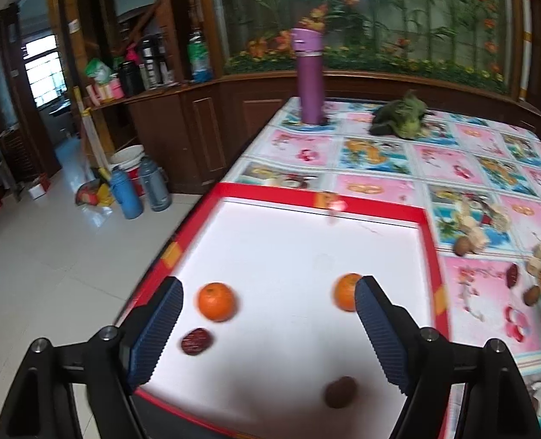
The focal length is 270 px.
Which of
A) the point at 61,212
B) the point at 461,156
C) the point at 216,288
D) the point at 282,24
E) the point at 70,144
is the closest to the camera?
the point at 216,288

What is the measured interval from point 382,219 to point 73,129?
15.059 ft

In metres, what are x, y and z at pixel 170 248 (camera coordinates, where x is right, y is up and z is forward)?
(-0.100, -0.030, 0.253)

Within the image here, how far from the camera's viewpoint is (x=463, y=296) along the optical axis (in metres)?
0.209

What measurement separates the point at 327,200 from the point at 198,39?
139.6cm

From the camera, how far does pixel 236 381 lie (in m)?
0.174

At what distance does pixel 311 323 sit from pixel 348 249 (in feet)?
0.318

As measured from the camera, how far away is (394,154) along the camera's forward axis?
436 mm

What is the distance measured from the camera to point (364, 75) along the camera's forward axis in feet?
3.717

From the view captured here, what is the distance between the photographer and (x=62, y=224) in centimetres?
166.9

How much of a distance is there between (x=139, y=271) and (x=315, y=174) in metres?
1.190

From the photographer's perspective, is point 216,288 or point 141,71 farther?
point 141,71

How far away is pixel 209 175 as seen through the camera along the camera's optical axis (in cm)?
167.1

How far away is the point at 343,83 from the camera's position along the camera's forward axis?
118.9 cm

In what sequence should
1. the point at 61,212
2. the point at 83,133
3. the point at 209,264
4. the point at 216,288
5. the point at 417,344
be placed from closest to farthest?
the point at 417,344 → the point at 216,288 → the point at 209,264 → the point at 83,133 → the point at 61,212

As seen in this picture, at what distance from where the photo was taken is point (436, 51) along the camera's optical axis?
39.44 inches

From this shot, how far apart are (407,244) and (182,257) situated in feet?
0.817

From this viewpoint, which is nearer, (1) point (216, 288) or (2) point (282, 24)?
(1) point (216, 288)

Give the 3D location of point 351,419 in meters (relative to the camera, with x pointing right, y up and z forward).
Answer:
(0.058, -0.145, 0.143)

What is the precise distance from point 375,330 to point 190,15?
5.965 feet

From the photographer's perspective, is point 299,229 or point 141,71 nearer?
point 299,229

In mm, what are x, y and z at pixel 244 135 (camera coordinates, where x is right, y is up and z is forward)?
(-158, 511, 1552)

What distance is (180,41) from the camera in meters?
1.239
